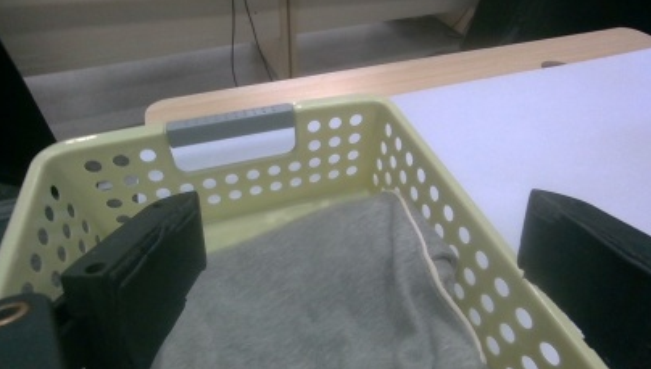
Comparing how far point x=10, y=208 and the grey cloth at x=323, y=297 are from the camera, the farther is point x=10, y=208.
